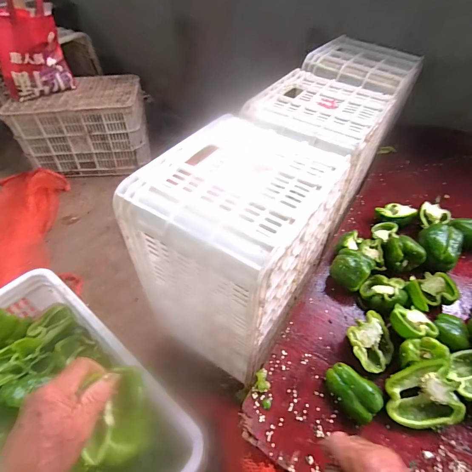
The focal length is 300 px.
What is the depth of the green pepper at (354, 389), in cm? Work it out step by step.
Edges: (326, 370), (377, 414)
True span: about 10.8 cm
Span in pixels = sqrt((377 - 326)^2 + (414 - 370)^2) = 67 px
Depth = focal length * true span / span in pixels = 300 * 10.8 / 67 = 48.4 cm
